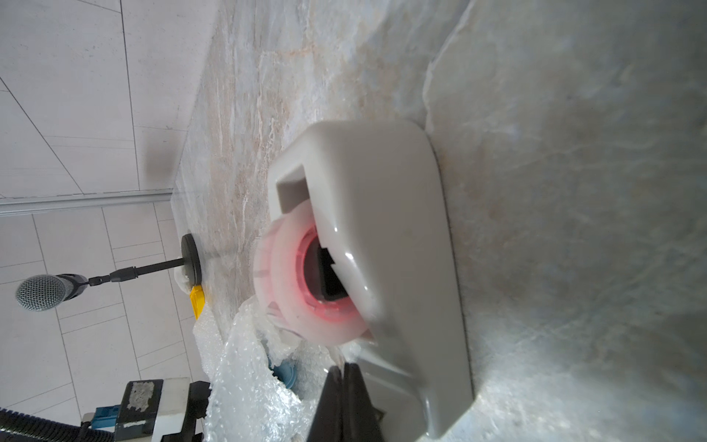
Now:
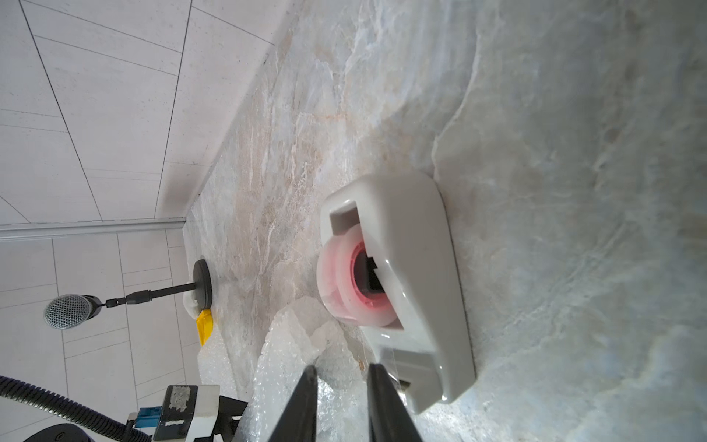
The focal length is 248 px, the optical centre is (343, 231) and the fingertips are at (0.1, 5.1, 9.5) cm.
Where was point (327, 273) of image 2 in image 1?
[267, 271]
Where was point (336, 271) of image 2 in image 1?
[272, 271]
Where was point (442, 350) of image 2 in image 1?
[428, 374]
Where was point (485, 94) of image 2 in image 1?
out of view
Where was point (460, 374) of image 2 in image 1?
[451, 401]
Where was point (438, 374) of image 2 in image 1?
[422, 404]
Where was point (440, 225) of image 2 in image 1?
[432, 198]
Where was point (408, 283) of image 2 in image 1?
[378, 286]
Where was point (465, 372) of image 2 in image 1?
[458, 397]
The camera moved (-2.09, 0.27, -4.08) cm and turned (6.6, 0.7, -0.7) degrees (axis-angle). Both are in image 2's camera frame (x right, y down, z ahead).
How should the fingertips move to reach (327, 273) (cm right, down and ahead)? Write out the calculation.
Match in image 1: (267, 271)
Lens distortion: small
Without the rotation = (267, 271) rotated by (-6.6, -0.7, 0.7) degrees = (261, 300)
Disparity in x = 261 − 327 = -66 px
Pixels from centre = 261 − 343 = -82 px
Depth = (focal length × move right − pixels from centre × move ahead) / disparity = (248 × (-2.09) − (-82) × (-4.08)) / (-66) = (-518.32 − 334.56) / (-66) = -852.88 / (-66) = 12.9 cm
Right of the camera ≈ -0.9 cm
Down from the camera ≈ 2.0 cm
Offset = (right, down, depth) − fingertips = (-0.9, 2.0, 12.9) − (0.1, 5.1, 9.5) = (-1.0, -3.1, 3.4) cm
Between the fingers? no
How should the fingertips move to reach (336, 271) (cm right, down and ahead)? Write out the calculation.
Match in image 1: (272, 271)
Lens distortion: small
Without the rotation = (272, 271) rotated by (-6.6, -0.7, 0.7) degrees = (266, 300)
Disparity in x = 266 − 336 = -70 px
Pixels from centre = 266 − 343 = -77 px
Depth = (focal length × move right − pixels from centre × move ahead) / disparity = (248 × (-2.09) − (-77) × (-4.08)) / (-70) = (-518.32 − 314.16) / (-70) = -832.48 / (-70) = 11.9 cm
Right of the camera = (x − centre x) × depth / focal length = (336 − 343) × 11.9 / 248 = -0.3 cm
Down from the camera = (y − centre y) × depth / focal length = (271 − 231) × 11.9 / 248 = 1.9 cm
Offset = (right, down, depth) − fingertips = (-0.3, 1.9, 11.9) − (0.1, 5.1, 9.5) = (-0.4, -3.2, 2.4) cm
Between the fingers? no
